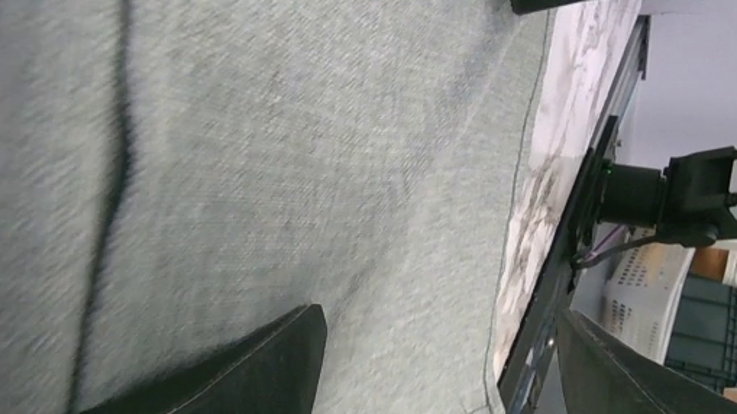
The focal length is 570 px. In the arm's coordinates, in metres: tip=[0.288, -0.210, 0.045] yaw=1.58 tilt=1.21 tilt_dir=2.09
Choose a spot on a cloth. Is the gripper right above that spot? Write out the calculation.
Cloth: pixel (262, 109)
Going straight down, the gripper lands at: (325, 298)
Offset right in the image ≈ -0.017 m
Offset up in the image ≈ 0.055 m
Image right, in the arm's axes = (cos(yaw), sin(yaw)) = (cos(1.58), sin(1.58)) = (-0.009, 1.000)
Image up, in the arm's axes = (-sin(yaw), cos(yaw)) = (-1.000, -0.009)
Move = offset right × image right + offset up × image up = -0.017 × (-0.009, 1.000) + 0.055 × (-1.000, -0.009) = (-0.055, -0.017) m
New position = tip + move = (0.288, -0.210) + (-0.055, -0.017) = (0.233, -0.227) m
Length of the move = √((-0.055)² + (-0.017)²) = 0.058 m
Lined up (within 0.02 m)? 0.058 ≥ 0.02, so no
